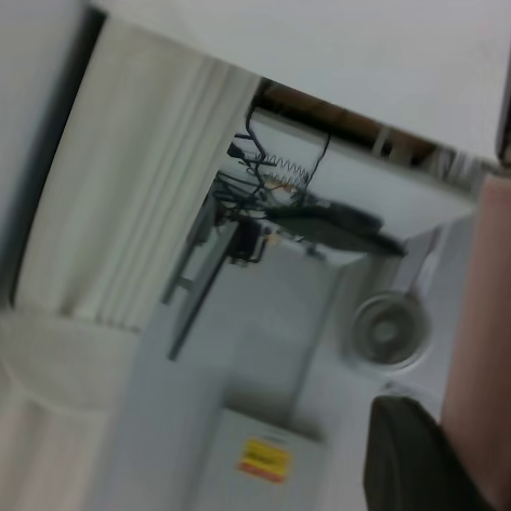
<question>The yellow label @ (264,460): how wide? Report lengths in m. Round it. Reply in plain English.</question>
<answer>0.2 metres or so.</answer>
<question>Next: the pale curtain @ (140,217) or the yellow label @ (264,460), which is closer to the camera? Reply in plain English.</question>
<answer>It's the pale curtain.</answer>
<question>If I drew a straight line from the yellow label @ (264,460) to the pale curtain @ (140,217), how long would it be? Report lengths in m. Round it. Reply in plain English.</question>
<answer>roughly 2.1 metres</answer>
